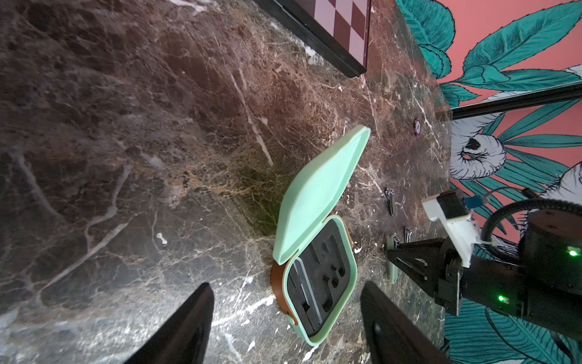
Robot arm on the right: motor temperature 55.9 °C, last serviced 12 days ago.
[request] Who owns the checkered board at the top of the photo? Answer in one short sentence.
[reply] The photo doesn't show who owns it, so I can't tell.
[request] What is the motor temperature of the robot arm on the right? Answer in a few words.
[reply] 55.9 °C
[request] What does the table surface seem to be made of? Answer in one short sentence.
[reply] It seems to be made of marble or a marble-look material.
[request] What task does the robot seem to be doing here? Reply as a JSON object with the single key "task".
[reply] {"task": "packing small items into an open case or taking them out"}
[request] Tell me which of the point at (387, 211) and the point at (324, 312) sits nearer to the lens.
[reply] The point at (324, 312)
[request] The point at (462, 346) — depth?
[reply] 61.4 cm
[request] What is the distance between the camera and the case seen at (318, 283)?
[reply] 22.5 cm
